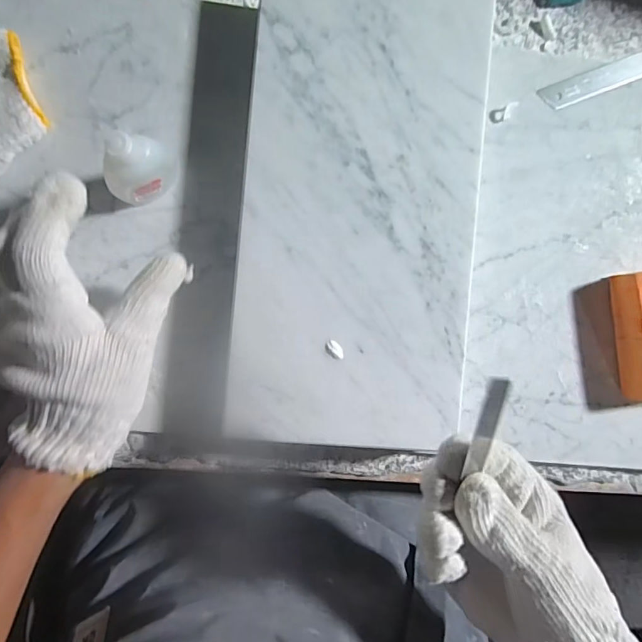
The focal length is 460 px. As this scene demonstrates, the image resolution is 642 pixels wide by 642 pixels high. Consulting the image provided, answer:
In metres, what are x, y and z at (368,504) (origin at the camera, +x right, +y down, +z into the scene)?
(0.040, 0.157, 0.399)

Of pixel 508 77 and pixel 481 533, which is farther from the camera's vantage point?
pixel 508 77

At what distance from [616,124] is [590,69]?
4.7 centimetres

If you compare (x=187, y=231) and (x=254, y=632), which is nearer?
(x=254, y=632)

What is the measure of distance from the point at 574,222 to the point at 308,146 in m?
0.211

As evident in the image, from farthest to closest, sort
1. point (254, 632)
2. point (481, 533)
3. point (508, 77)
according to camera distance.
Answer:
point (508, 77) > point (254, 632) > point (481, 533)

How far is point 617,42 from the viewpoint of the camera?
14.67 inches

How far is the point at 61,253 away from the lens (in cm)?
23.3

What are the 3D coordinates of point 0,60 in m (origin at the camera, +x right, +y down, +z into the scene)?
(-0.210, -0.171, 0.295)

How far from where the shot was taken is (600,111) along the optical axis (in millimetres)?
357

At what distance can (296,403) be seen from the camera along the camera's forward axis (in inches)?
11.47

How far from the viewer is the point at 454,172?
30.4 centimetres

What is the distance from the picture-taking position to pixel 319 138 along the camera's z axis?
0.962 ft

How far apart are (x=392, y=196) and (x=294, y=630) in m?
0.273

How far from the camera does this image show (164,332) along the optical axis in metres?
0.318

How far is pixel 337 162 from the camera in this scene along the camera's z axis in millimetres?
294

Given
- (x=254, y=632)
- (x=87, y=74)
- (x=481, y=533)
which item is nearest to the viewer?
(x=481, y=533)

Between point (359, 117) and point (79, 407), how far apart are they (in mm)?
240

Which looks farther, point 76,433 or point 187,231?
point 187,231

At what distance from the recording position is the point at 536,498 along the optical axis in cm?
25.6

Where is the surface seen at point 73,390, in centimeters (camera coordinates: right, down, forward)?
(-13.2, 3.7, 24.1)

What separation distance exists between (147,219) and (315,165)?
0.407 feet

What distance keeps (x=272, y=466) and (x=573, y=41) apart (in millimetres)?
401
